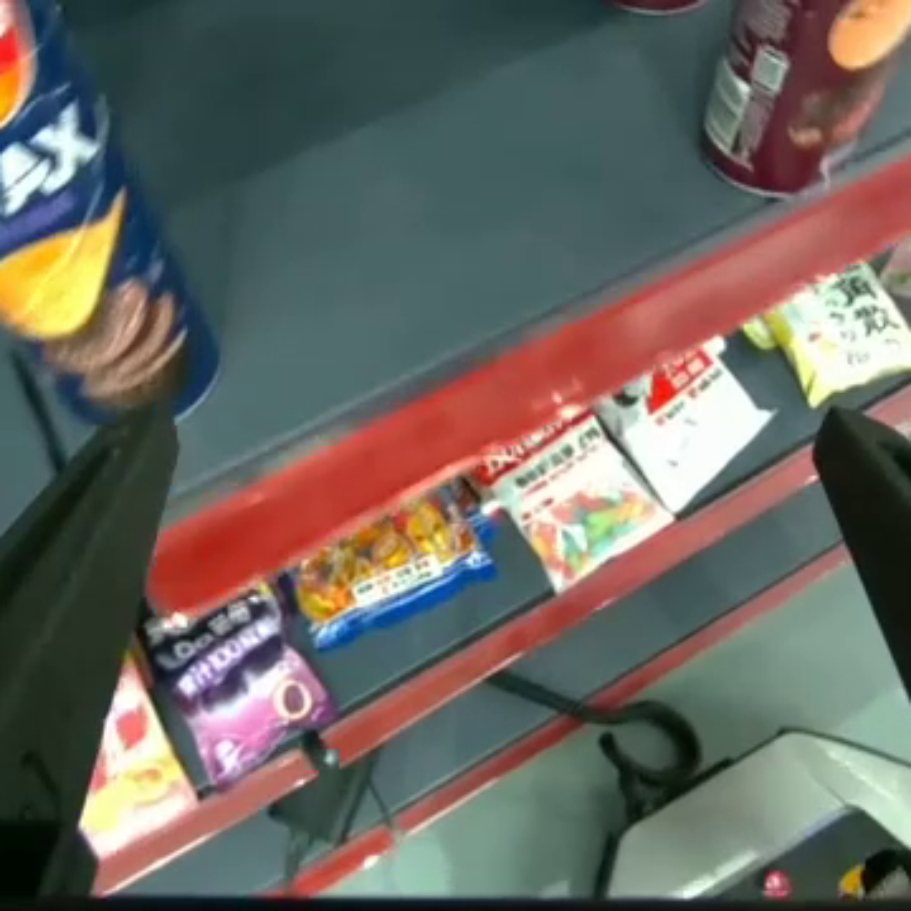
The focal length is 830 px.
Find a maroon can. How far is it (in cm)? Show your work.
Location: (803, 72)
Endpoints: (725, 58), (874, 108)
Span in the image = √((874 - 725)² + (108 - 58)²) = 157 px
Actual span ≈ 6.1 cm
Depth = focal length × actual span / span in the image = 830 × 6.1 / 157 = 32.2 cm
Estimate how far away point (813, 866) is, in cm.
90.3
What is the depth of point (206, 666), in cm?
68.2
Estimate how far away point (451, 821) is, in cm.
109.9
